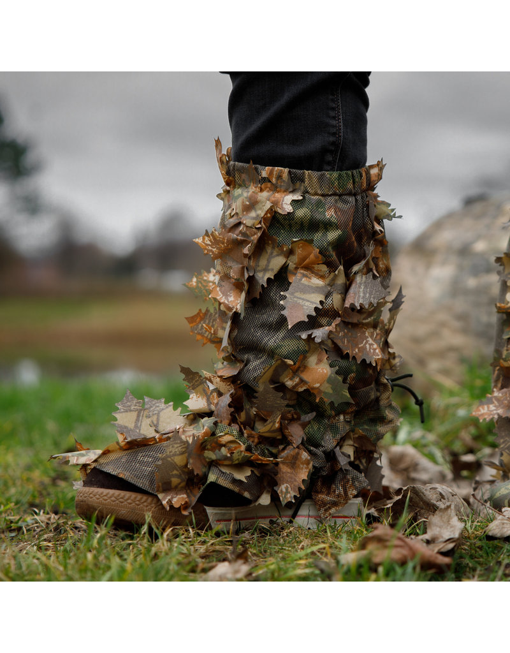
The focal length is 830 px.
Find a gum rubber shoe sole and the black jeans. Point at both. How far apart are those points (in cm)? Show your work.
Gum rubber shoe sole: at (134, 508), depth ≈ 83.7 cm
Black jeans: at (299, 119), depth ≈ 86.2 cm
Difference across the image ≈ 43.1 cm
Depth difference = 86.2 − 83.7 = 2.5 cm
Distance = √(difference across the image² + depth difference²) = √(43.1² + 2.5²) = 43.2 cm
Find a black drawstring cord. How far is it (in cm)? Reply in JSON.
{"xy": [410, 391], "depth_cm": 98.5}
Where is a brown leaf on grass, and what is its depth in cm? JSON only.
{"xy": [395, 550], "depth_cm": 71.8}
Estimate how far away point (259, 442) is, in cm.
87.7
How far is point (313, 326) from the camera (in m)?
0.879
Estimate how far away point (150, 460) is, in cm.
85.9
